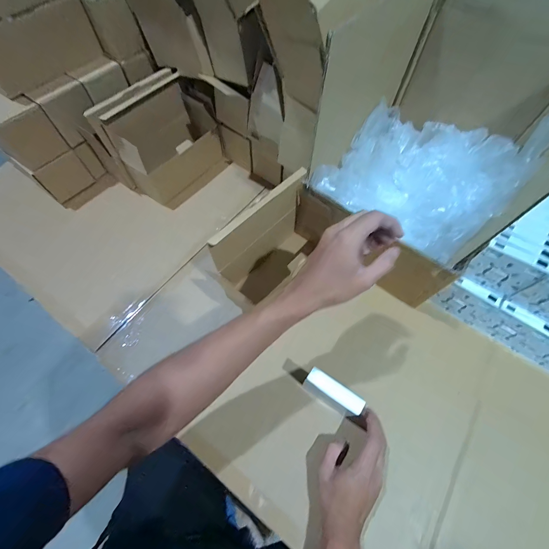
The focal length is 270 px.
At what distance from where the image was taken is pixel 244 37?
0.449 m

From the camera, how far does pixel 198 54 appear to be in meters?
0.516

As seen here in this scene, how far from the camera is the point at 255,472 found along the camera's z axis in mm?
417

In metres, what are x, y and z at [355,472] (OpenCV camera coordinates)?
(0.110, 0.271, 0.368)

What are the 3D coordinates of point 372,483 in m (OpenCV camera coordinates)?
(0.131, 0.280, 0.361)

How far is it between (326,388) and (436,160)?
42.7 cm

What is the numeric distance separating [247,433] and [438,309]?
43.4 cm

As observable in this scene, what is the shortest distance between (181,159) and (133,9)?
11.62 inches

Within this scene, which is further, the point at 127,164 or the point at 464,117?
the point at 127,164

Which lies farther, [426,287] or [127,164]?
[127,164]

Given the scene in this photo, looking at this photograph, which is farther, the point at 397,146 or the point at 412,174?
the point at 397,146

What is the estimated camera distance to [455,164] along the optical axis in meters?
0.458

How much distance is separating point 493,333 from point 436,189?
303mm

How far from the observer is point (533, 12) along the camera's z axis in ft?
1.306

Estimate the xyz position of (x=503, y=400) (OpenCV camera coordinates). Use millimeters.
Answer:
(409, 225, 482)

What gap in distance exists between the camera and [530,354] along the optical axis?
49.3 cm

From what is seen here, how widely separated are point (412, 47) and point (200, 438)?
75.4 centimetres

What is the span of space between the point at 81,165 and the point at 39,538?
0.676 metres

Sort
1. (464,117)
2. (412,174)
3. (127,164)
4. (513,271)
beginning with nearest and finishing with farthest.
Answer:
(513,271) → (412,174) → (464,117) → (127,164)

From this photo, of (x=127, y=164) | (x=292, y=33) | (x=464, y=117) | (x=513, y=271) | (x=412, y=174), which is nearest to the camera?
(x=292, y=33)

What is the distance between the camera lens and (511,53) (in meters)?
0.437

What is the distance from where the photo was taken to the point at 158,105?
0.591 m

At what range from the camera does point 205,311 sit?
0.558 meters
